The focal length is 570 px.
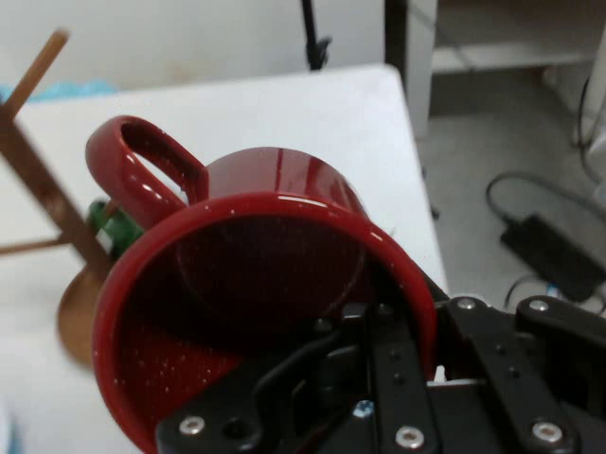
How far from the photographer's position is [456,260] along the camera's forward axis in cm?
120.2

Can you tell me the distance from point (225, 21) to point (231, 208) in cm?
109.5

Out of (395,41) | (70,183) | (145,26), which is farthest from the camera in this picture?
(395,41)

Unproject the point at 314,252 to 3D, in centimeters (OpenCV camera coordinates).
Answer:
(0.4, 1.0, 22.0)

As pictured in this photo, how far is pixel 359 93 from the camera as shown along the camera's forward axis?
0.73 meters

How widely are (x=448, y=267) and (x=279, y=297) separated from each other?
3.351ft

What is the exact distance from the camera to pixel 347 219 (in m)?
0.14

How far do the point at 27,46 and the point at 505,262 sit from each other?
1048mm

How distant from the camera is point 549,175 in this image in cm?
130.5

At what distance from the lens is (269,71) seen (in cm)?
125.9

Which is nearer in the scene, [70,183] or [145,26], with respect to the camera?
[70,183]

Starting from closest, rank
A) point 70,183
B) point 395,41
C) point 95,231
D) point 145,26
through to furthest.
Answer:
point 95,231 → point 70,183 → point 145,26 → point 395,41

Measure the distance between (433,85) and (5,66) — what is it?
1014 mm

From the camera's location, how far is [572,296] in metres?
1.11

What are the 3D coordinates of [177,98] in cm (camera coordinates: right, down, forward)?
(-16.7, -16.9, 76.0)

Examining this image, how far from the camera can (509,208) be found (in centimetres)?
126.3

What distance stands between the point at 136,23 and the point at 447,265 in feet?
2.60

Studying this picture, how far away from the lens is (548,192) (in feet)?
4.19

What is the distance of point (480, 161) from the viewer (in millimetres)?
1353

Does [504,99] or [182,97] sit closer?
[182,97]

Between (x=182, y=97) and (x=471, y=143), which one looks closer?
(x=182, y=97)

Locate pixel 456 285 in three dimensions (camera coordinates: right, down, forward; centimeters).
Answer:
(31.2, 12.0, 117.0)

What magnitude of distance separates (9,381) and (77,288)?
103mm
